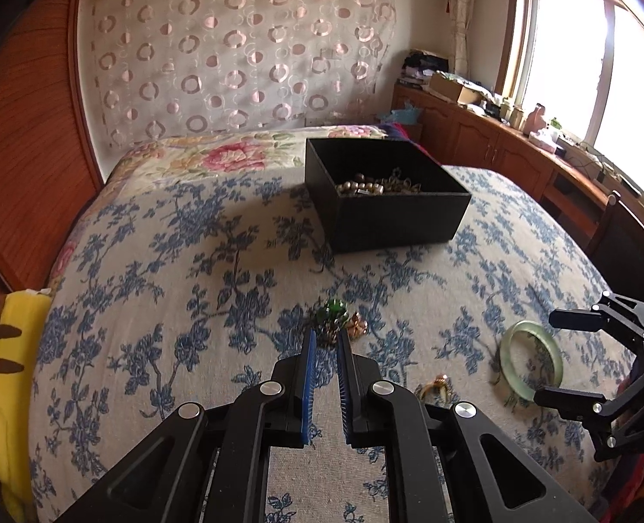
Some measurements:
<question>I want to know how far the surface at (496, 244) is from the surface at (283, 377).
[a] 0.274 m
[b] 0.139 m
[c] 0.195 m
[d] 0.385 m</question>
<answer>[a] 0.274 m</answer>
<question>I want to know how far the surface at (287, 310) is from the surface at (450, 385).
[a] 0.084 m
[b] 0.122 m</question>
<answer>[b] 0.122 m</answer>
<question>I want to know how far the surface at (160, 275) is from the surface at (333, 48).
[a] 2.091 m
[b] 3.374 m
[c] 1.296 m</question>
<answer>[a] 2.091 m</answer>
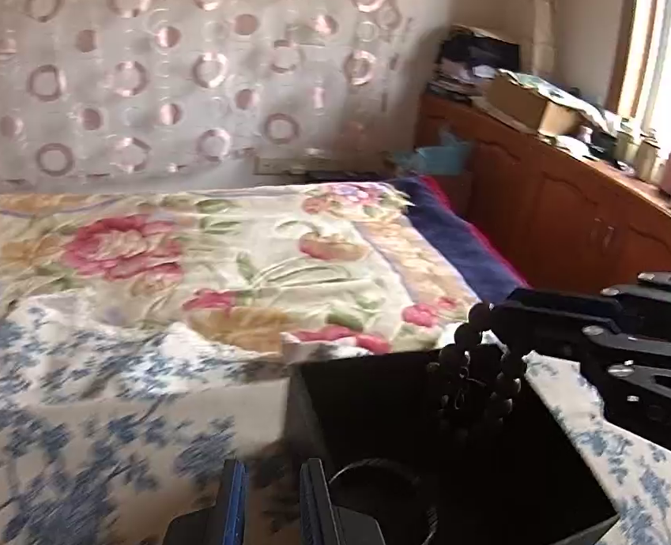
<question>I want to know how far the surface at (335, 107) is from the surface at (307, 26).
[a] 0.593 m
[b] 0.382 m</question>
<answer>[b] 0.382 m</answer>
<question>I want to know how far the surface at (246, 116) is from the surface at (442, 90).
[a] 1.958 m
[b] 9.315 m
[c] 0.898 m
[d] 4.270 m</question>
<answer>[c] 0.898 m</answer>
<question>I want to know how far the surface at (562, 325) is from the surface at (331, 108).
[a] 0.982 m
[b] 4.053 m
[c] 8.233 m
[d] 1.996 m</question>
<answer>[d] 1.996 m</answer>
